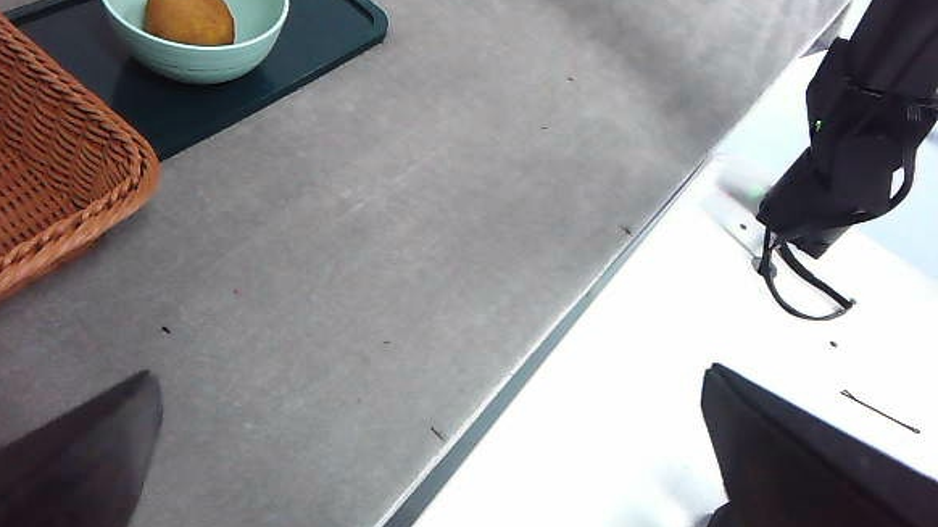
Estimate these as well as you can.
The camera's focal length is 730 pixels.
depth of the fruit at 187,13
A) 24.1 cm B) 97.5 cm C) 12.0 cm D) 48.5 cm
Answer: D) 48.5 cm
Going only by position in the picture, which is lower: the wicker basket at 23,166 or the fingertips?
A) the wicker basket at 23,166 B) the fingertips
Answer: B) the fingertips
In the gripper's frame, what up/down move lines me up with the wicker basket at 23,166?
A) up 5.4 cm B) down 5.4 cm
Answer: B) down 5.4 cm
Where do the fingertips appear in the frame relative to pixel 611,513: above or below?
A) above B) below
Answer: A) above
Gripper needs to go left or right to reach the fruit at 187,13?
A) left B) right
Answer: A) left
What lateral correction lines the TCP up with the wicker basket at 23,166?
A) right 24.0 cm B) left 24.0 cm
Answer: B) left 24.0 cm
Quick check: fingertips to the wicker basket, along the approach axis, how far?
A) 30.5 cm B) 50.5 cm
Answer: A) 30.5 cm
